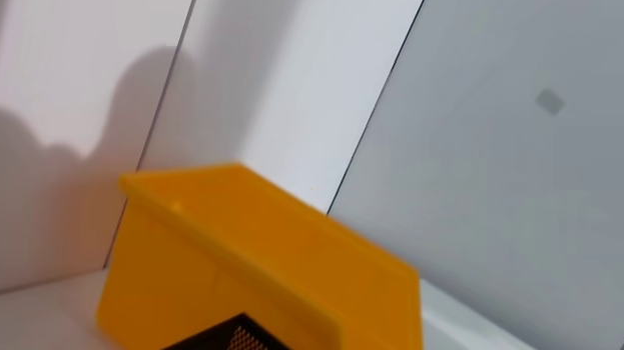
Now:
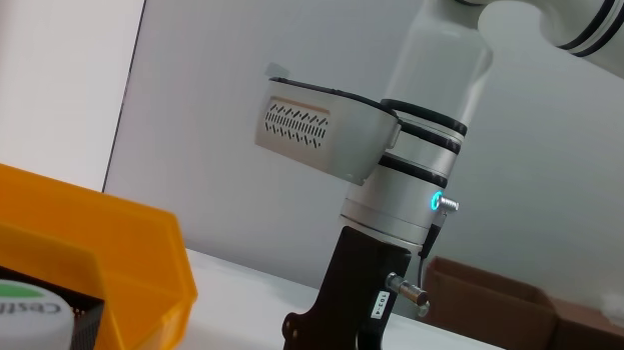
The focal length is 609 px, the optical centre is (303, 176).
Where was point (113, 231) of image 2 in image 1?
[353, 273]
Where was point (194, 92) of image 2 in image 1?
[451, 113]
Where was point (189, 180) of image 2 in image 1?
[425, 202]
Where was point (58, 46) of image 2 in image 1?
[331, 58]
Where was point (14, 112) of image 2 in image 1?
[280, 119]
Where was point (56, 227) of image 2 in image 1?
[301, 254]
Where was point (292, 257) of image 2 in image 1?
[521, 310]
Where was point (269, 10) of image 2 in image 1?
[557, 37]
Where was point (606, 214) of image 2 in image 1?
out of view
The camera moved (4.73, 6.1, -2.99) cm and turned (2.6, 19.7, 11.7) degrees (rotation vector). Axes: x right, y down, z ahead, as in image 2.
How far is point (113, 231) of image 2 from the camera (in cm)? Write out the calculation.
Same point in image 1: (353, 273)
Lens distortion: small
Without the rotation = (353, 273) rotated by (-2.6, -19.7, -11.7) degrees = (163, 314)
Parallax in y = 314 − 231 = 83 px
Pixels from centre = 314 − 176 = 138 px
Depth = (focal length × move down − pixels from centre × move ahead) ÷ parallax = (609 × 6.1 − 138 × (-2.99)) ÷ 83 = (3714.9 − (-412.62)) ÷ 83 = 4127.52 ÷ 83 = 49.7 cm
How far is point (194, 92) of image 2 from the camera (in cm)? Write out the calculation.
Same point in image 1: (451, 113)
Lens distortion: small
Without the rotation = (451, 113) rotated by (-2.6, -19.7, -11.7) degrees = (227, 135)
Parallax in y = 135 − 92 = 43 px
Pixels from centre = 135 − 176 = -41 px
Depth = (focal length × move down − pixels from centre × move ahead) ÷ parallax = (609 × 6.1 − (-41) × (-2.99)) ÷ 43 = (3714.9 − 122.59) ÷ 43 = 3592.31 ÷ 43 = 83.5 cm
